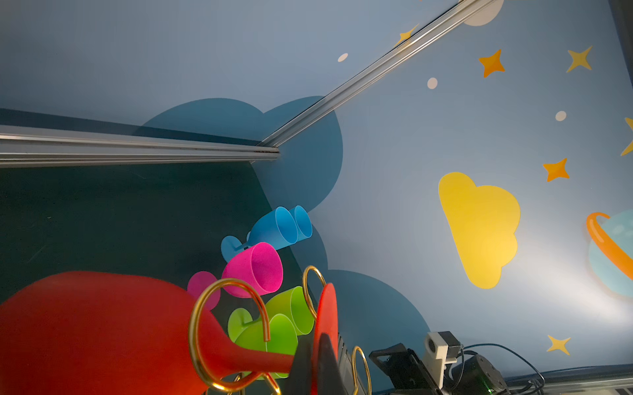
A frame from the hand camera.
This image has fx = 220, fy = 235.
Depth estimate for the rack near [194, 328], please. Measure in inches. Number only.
4.2
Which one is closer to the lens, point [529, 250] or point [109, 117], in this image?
point [109, 117]
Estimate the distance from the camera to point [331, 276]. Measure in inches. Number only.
33.0
